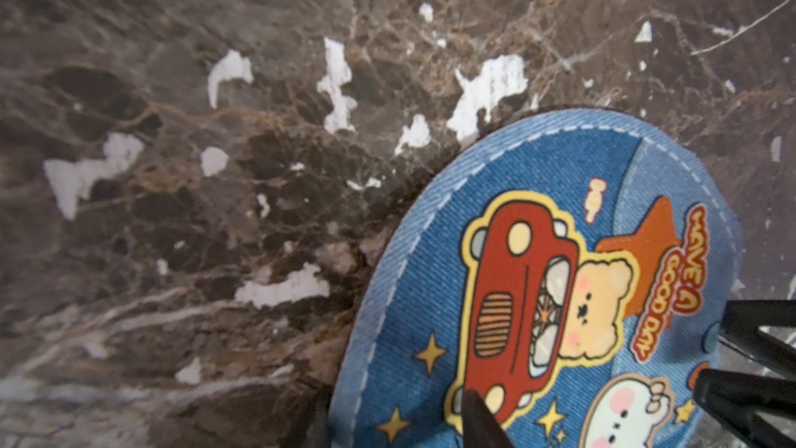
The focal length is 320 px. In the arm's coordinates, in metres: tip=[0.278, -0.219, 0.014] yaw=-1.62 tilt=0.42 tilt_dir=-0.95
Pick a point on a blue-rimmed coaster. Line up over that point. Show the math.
Blue-rimmed coaster: pixel (558, 269)
Where the gripper would land: (396, 404)
Offset right in the picture ≈ 0.058 m
Offset up in the picture ≈ 0.032 m
Picture right, in the arm's axes = (cos(yaw), sin(yaw)) = (cos(-1.62), sin(-1.62)) = (-0.049, -0.999)
Picture up, in the arm's axes = (-sin(yaw), cos(yaw)) = (0.999, -0.049)
Move = offset right × picture right + offset up × picture up = 0.058 × (-0.049, -0.999) + 0.032 × (0.999, -0.049) = (0.029, -0.060) m
Target = tip + move = (0.278, -0.219) + (0.029, -0.060) = (0.307, -0.279) m
Length of the move = √(0.029² + (-0.060)²) = 0.067 m
Lined up already (within 0.02 m)? 0.067 ≥ 0.02, so no
